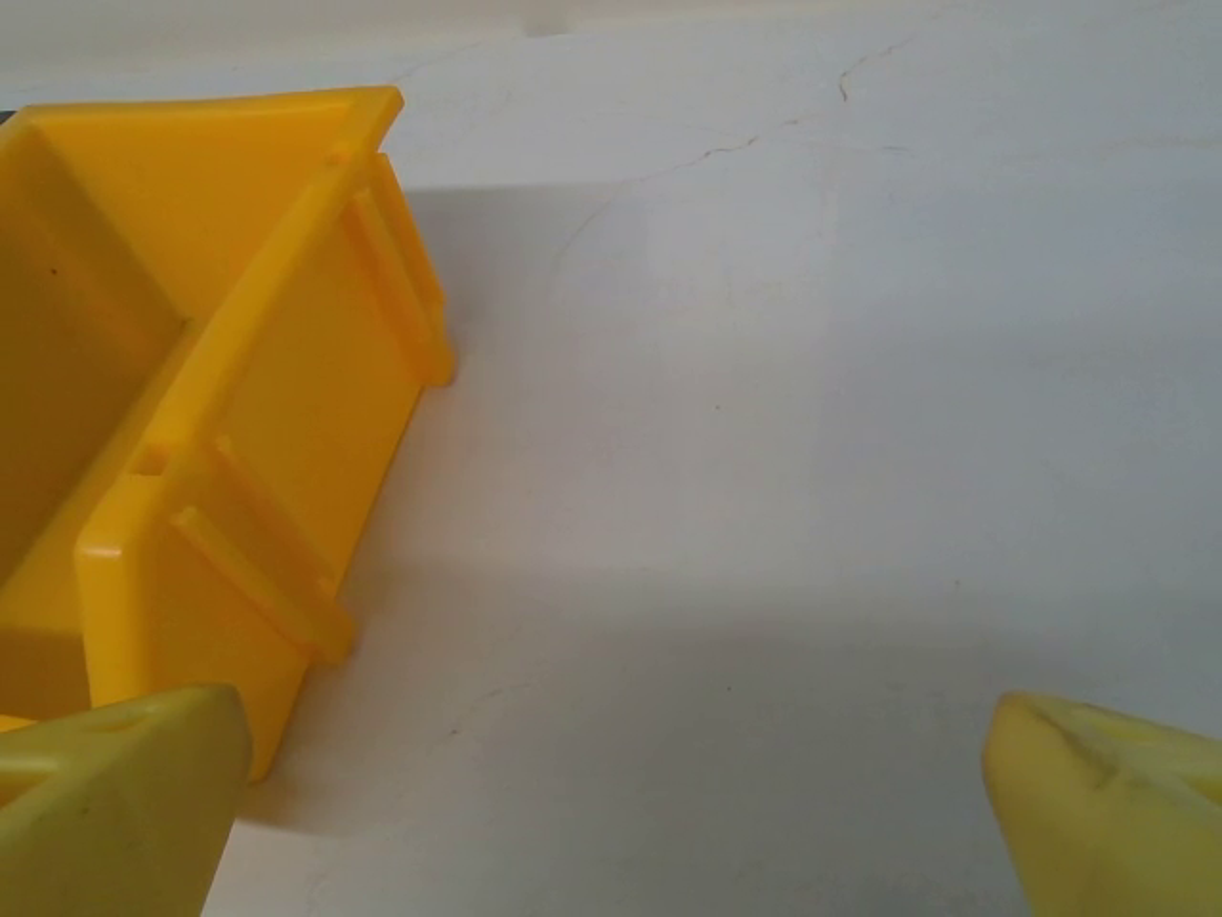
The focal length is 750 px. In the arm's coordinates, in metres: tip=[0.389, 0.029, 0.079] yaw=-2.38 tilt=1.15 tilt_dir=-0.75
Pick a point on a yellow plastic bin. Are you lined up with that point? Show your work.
Yellow plastic bin: pixel (222, 339)
Where the gripper would land, going straight down: (661, 845)
Gap right in the image ≈ -0.072 m
Gap up in the image ≈ 0.070 m
Image right, in the arm's axes = (cos(yaw), sin(yaw)) = (cos(-2.38), sin(-2.38)) = (-0.724, -0.690)
Image up, in the arm's axes = (-sin(yaw), cos(yaw)) = (0.690, -0.724)
Move = gap right · image right + gap up · image up = -0.072 · (-0.724, -0.690) + 0.070 · (0.690, -0.724) = (0.100, -0.001) m
New position = tip + move = (0.389, 0.029) + (0.100, -0.001) = (0.489, 0.028) m
Length of the move = √(0.100² + (-0.001)²) = 0.100 m
Lined up (within 0.02 m)? 0.100 ≥ 0.02, so no
